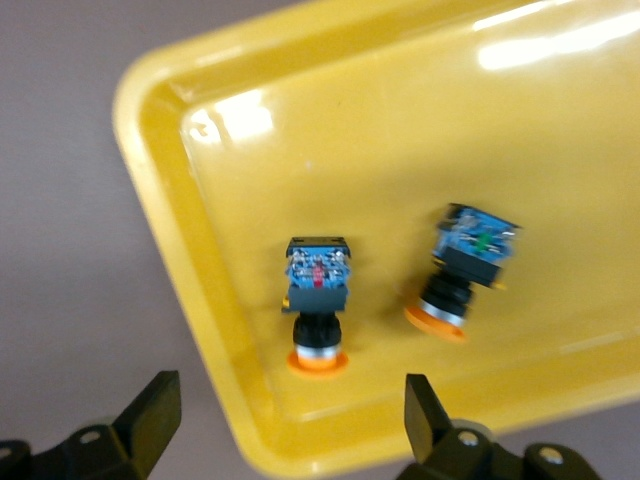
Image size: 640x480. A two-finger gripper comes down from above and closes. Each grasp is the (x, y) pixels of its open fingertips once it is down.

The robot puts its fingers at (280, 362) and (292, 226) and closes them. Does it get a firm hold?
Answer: Yes

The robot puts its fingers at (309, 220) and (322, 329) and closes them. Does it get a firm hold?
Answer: No

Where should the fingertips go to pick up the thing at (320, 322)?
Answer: [[270, 341], [378, 258]]

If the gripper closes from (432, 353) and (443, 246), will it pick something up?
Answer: No

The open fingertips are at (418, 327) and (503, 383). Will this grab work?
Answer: No

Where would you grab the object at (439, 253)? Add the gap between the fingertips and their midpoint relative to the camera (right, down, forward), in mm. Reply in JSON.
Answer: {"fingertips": [[407, 251], [502, 282]], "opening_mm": 64, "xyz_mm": [82, 16, 239]}

